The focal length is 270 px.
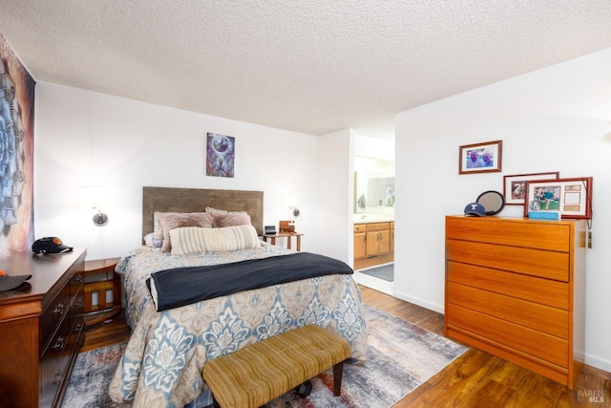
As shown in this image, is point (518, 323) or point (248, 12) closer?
point (248, 12)

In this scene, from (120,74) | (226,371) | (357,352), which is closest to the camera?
(226,371)

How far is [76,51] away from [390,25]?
2.40 m

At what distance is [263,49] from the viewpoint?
207cm

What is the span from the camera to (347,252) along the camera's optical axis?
432 centimetres

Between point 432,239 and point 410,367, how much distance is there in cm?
154

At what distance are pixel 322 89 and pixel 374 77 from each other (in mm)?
551

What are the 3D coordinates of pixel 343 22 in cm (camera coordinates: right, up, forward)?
(24, 118, 175)

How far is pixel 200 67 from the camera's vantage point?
7.73ft

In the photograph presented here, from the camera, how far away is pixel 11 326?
3.75ft

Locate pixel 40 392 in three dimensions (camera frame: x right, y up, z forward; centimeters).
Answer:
(-120, -85, 122)

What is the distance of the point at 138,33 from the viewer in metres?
1.89

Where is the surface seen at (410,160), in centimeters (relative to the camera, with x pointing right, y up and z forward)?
(132, 55, 341)

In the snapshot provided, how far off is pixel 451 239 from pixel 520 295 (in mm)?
653

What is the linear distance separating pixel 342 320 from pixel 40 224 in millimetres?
3083

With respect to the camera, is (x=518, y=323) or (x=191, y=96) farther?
(x=191, y=96)

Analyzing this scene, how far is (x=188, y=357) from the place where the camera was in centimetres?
153

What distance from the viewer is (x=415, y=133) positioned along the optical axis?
335 centimetres

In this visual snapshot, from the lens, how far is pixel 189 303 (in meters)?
1.53

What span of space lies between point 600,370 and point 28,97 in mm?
5307

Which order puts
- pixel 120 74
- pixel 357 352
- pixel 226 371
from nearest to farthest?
pixel 226 371
pixel 357 352
pixel 120 74

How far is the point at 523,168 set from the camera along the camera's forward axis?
2480 mm
